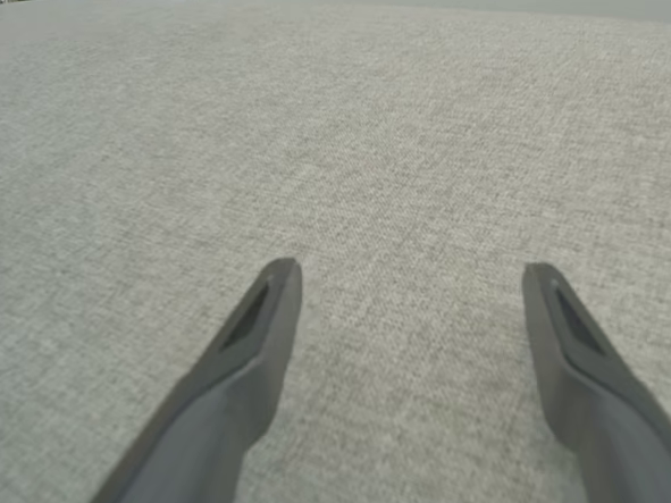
The surface at (472, 418) is it farther from camera than the surface at (615, 53)?
(A) Yes
(B) No

(B) No

What's the as-the-crow-flies distance from the surface at (270, 169) to the surface at (404, 400)?
(A) 3.6 inches
(B) 2.2 inches

(A) 3.6 inches

distance from camera to the surface at (413, 254)?
(A) 5.1 inches
(B) 2.9 inches

(A) 5.1 inches

What's the 3D distance the surface at (365, 97) to the surface at (49, 323)?
(A) 12.4 inches
(B) 7.7 inches
(C) 4.7 inches
(D) 20.1 inches

(C) 4.7 inches

